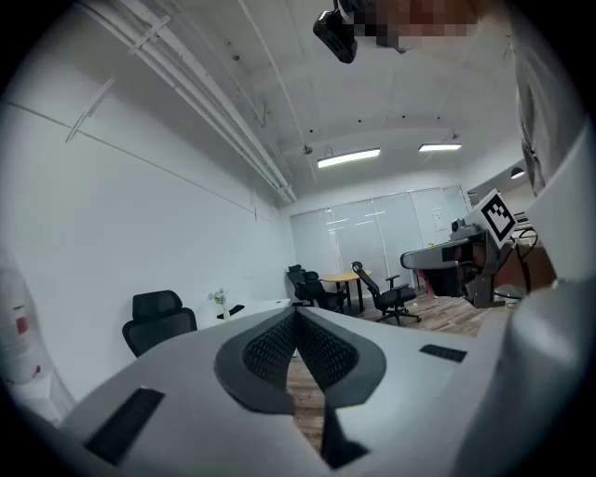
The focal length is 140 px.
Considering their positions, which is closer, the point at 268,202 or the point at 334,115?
the point at 334,115

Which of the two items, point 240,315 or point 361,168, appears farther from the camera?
point 361,168

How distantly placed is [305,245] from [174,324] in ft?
9.619

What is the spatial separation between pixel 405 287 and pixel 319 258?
1926mm

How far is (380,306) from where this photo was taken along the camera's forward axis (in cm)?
162.6

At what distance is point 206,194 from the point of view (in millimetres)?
1299

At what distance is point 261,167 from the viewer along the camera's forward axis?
6.206 feet

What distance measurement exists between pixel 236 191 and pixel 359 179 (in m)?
2.902

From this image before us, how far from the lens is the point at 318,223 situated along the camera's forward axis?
3353 mm

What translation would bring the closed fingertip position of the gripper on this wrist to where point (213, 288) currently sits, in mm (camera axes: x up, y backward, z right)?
(-416, -1103, -789)

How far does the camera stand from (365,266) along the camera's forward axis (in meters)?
2.961

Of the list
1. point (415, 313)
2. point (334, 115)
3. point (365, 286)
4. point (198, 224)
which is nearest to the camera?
point (198, 224)

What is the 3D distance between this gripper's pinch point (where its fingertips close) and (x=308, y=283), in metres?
1.940

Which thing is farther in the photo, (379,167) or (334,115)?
(379,167)

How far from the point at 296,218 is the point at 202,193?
8.064 ft

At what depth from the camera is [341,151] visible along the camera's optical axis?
292.5 centimetres

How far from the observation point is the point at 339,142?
2629 mm

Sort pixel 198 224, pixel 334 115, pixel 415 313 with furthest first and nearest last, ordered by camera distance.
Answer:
pixel 334 115 → pixel 415 313 → pixel 198 224

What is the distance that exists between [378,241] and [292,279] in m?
2.133

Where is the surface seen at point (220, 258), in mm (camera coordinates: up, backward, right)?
(-198, -1382, -787)

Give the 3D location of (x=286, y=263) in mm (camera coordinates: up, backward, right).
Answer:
(-550, -3270, -198)

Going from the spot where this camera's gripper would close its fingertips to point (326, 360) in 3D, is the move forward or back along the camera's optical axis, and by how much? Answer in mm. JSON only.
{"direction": "back", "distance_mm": 42}

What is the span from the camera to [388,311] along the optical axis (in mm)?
1740

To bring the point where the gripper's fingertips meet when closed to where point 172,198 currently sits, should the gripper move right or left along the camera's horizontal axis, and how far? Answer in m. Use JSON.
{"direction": "left", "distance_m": 1.002}

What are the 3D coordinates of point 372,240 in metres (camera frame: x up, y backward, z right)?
(-0.023, -2.977, 1.788)

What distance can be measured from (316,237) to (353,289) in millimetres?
1472

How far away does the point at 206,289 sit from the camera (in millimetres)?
1125
